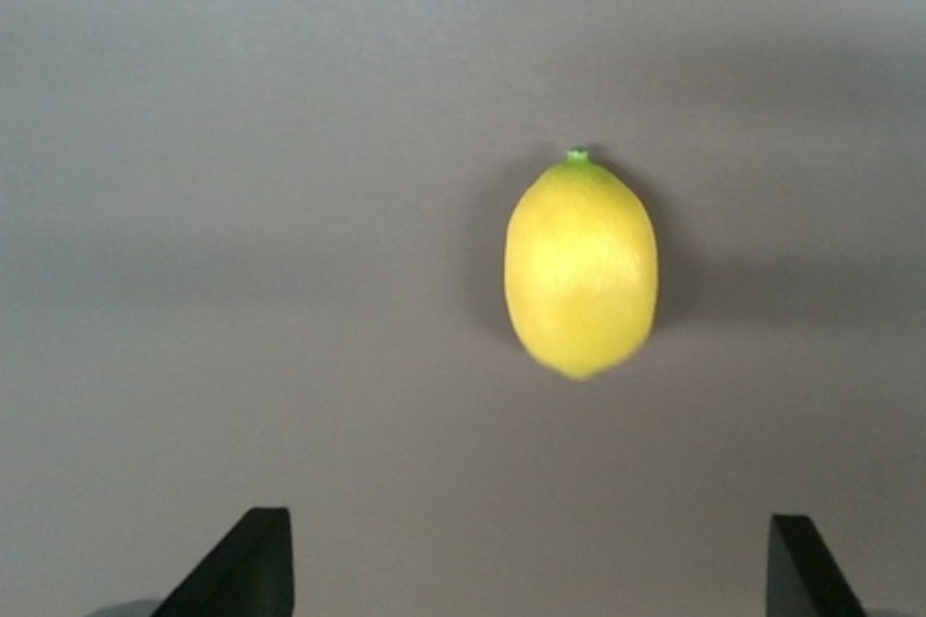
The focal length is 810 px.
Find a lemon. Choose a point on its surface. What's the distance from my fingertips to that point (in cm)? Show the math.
Where the fingertips would meet: pixel (531, 554), depth ~ 16.4 cm
Lemon: pixel (582, 259), depth ~ 30.9 cm
Ahead = object depth - fingertip depth = 30.9 - 16.4 = 14.5 cm
Right of the fingertips ~ 1.1 cm
Down from the fingertips ~ -5.8 cm
Distance = sqrt(ahead**2 + right**2 + down**2) = sqrt(14.5**2 + 1.1**2 + (-5.8)**2) = 15.7 cm
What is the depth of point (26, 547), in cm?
40.5
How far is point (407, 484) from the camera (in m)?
0.396
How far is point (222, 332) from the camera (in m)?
0.375
